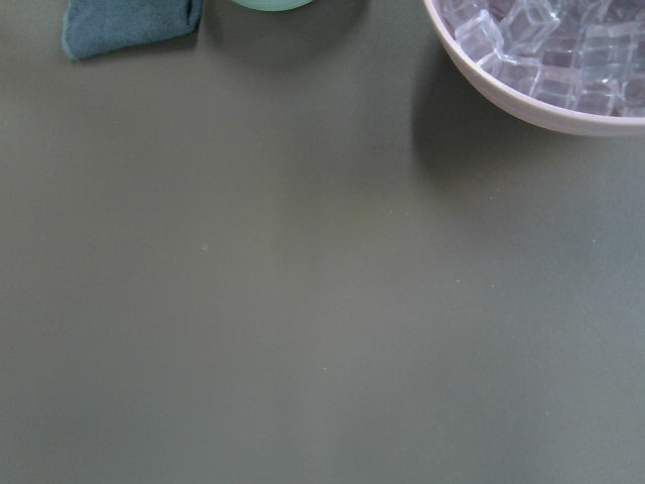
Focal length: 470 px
depth difference (point column 212, row 118 farther than point column 574, row 206): 7.7 centimetres
straight-line distance point column 240, row 300 to point column 529, row 210: 20.9 centimetres
distance point column 574, row 206 to point column 312, row 284: 17.8 centimetres
